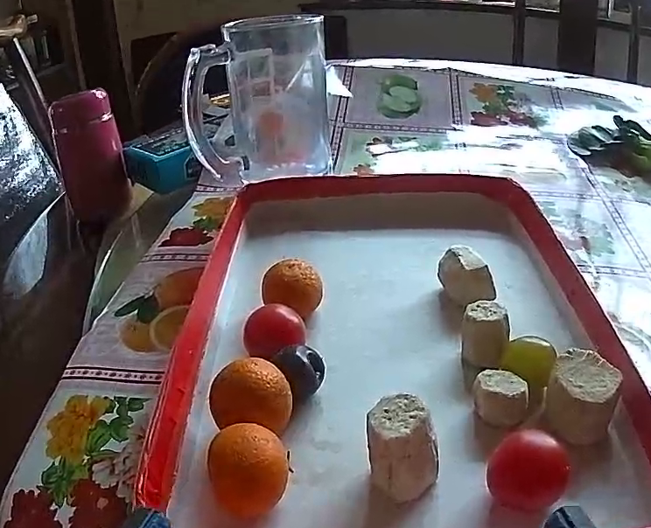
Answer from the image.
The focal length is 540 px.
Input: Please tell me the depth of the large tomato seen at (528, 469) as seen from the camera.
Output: 15.8 cm.
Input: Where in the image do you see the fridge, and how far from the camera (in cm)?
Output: No fridge in this image.
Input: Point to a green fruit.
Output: (528, 358)
